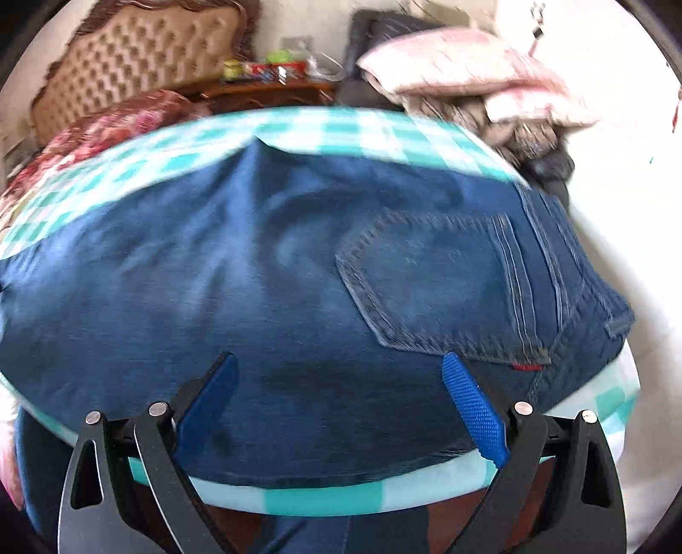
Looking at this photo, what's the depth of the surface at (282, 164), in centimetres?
23.1 cm
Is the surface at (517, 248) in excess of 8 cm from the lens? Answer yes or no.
yes
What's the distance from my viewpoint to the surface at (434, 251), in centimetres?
18.1 cm
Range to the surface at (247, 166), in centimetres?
22.4 cm
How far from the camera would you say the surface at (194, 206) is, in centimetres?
20.0 cm
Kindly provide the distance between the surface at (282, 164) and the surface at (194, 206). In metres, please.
0.093 m
